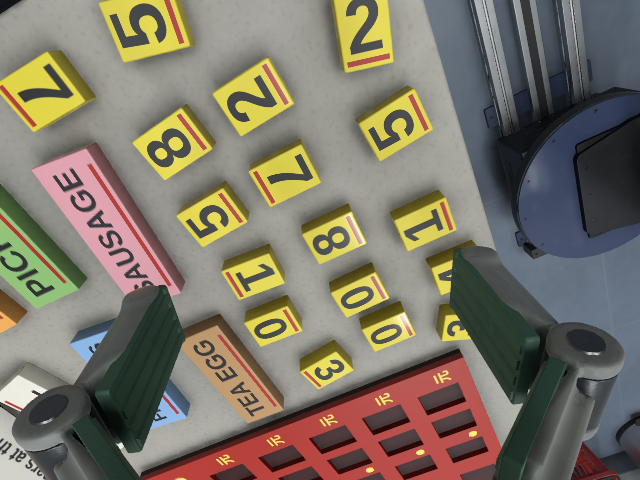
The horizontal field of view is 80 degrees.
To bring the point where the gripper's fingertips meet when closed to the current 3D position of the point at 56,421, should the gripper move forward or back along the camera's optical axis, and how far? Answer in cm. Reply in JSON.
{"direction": "back", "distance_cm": 5.2}

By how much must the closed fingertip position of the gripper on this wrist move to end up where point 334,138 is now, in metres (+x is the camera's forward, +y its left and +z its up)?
(0.127, -0.012, 0.088)

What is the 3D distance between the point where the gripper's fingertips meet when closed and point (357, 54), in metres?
0.157

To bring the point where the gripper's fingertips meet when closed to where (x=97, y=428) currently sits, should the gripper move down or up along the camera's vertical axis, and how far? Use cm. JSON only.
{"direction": "down", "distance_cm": 2.1}

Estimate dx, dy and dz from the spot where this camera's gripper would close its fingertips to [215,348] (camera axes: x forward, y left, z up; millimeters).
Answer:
(189, 86, -73)

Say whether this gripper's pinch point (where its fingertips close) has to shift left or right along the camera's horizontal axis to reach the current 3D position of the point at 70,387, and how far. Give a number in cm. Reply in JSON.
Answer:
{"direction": "left", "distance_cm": 5.7}

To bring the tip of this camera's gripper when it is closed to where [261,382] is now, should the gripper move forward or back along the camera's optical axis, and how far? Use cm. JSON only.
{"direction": "forward", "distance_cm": 21.3}

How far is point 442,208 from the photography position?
27.6 centimetres

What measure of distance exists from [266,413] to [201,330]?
0.115 meters

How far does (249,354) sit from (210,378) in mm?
39

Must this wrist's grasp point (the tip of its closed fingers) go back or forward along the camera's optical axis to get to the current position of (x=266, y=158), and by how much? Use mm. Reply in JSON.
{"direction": "forward", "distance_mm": 122}

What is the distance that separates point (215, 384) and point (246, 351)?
41mm

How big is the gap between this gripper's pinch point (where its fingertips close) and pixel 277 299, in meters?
0.192

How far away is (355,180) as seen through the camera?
0.278 m

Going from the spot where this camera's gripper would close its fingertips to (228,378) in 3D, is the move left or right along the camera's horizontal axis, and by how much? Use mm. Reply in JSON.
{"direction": "left", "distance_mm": 80}

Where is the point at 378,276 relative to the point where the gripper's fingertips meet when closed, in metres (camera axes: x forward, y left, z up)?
(0.169, -0.048, -0.010)

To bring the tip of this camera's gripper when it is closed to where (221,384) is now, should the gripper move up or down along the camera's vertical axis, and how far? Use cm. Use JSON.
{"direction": "down", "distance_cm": 11.1}

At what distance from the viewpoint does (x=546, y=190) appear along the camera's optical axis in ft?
3.164

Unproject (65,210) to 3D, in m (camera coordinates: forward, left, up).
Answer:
(0.257, 0.170, 0.020)

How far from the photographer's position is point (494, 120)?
1100 mm
